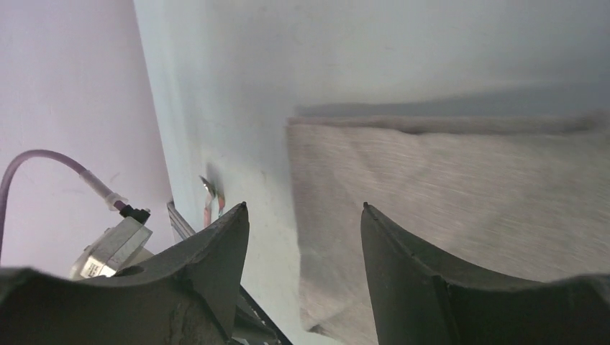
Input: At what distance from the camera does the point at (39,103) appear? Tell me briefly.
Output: Around 667 mm.
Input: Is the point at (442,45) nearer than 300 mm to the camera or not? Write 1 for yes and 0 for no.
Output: 1
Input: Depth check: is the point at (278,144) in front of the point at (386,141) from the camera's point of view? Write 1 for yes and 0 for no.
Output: 0
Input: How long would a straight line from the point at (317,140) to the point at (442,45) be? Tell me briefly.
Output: 123 mm
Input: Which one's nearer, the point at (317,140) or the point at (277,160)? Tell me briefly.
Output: It looks like the point at (317,140) is nearer.
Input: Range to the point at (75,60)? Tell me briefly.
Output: Somewhere near 683 mm.
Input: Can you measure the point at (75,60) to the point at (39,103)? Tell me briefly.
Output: About 121 mm.
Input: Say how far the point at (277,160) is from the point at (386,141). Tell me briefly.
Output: Roughly 163 mm in a straight line.
